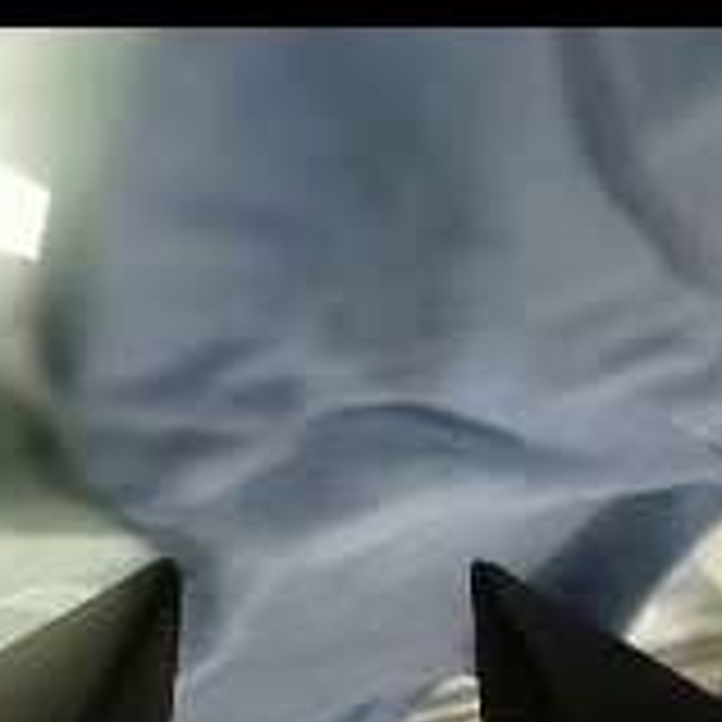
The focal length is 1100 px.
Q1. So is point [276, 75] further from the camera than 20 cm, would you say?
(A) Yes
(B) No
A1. (B) No

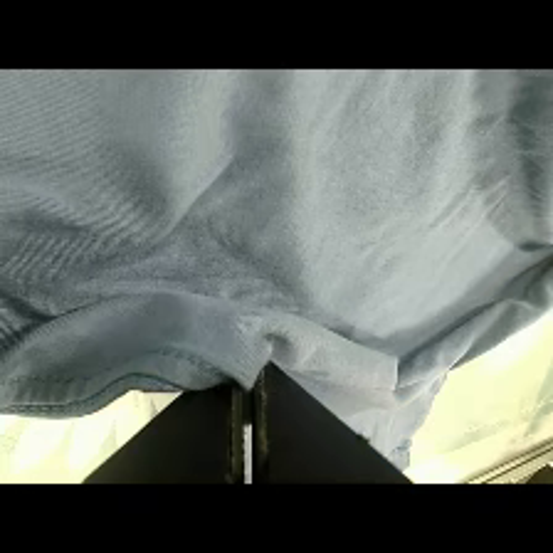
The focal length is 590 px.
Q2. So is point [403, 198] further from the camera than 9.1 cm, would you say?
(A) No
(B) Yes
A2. (B) Yes

